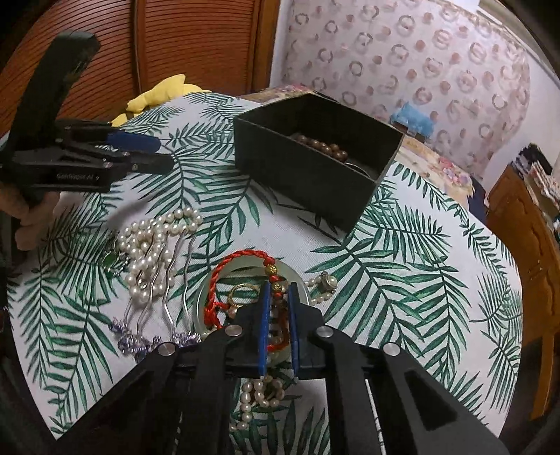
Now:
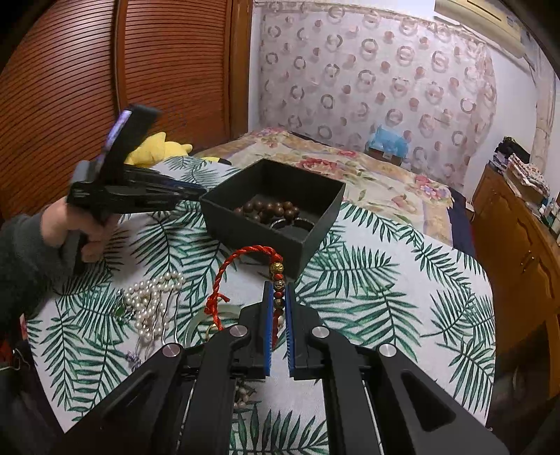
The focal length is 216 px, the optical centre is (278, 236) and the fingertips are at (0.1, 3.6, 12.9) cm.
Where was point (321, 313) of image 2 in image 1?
[378, 279]
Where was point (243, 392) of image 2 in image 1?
[277, 385]
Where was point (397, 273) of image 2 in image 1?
[449, 245]
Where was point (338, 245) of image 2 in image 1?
[391, 202]
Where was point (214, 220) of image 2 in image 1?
[248, 147]
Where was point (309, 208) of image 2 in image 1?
[357, 156]
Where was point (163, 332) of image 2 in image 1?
[166, 291]
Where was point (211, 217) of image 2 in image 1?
[246, 143]
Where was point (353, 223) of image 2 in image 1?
[403, 182]
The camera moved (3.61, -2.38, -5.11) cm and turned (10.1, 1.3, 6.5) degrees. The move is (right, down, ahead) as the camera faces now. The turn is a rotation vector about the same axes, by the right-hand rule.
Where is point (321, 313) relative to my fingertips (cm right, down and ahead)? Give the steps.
Match in image 1: (378, 279)
Lens distortion: too large to triangulate
Depth by eye ≈ 19.4 cm
Right of the camera ≈ 4.0 cm
Down from the camera ≈ 7.3 cm
Offset = (right, down, depth) − fingertips = (4.0, 7.3, 19.4) − (0.1, 3.6, 12.9) = (3.9, 3.7, 6.5) cm
Between the fingers? no
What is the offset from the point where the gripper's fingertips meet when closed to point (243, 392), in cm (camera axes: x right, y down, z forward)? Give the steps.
Match in image 1: (277, 385)
Lens distortion: too large to triangulate
Depth by eye ≈ 13.6 cm
Right of the camera ≈ -2.8 cm
Down from the camera ≈ 12.3 cm
Offset = (right, down, depth) − fingertips = (-2.8, 12.3, 13.6) − (0.1, 3.6, 12.9) = (-2.9, 8.7, 0.7) cm
Between the fingers? no
